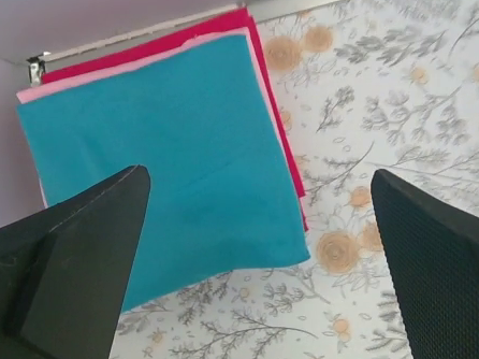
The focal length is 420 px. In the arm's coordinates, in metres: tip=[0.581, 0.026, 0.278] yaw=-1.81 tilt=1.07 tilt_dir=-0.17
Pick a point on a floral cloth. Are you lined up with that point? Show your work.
Floral cloth: pixel (463, 83)
Going straight down, the gripper lands at: (290, 193)
Offset right in the picture: about 0.165 m
Offset up in the picture: about 0.106 m
Picture right, in the arm's axes = (cos(yaw), sin(yaw)) = (cos(-1.81), sin(-1.81)) = (-0.237, -0.972)
Picture up, in the arm's axes = (-sin(yaw), cos(yaw)) = (0.972, -0.237)
Move = offset right * picture right + offset up * picture up = 0.165 * (-0.237, -0.972) + 0.106 * (0.972, -0.237) = (0.064, -0.186) m
Goal = tip + move = (0.581, 0.026) + (0.064, -0.186) = (0.645, -0.160) m
Distance to move = sqrt(0.064^2 + (-0.186)^2) = 0.197 m
Lined up (within 0.02 m)? 0.197 >= 0.02, so no
